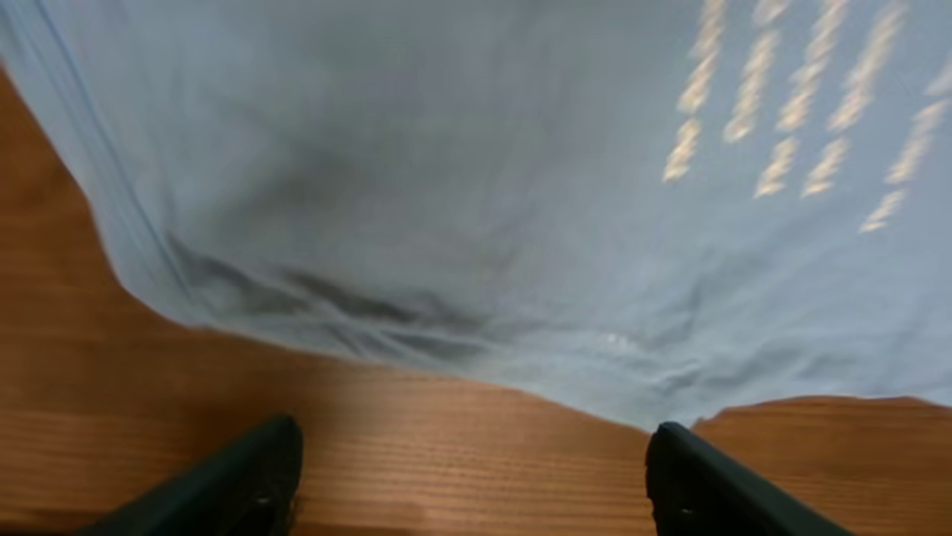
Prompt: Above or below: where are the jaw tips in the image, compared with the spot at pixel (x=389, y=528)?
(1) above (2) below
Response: 1

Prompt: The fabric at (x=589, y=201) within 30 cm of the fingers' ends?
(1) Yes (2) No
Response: 1

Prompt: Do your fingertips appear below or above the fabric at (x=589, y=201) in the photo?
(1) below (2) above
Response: 1

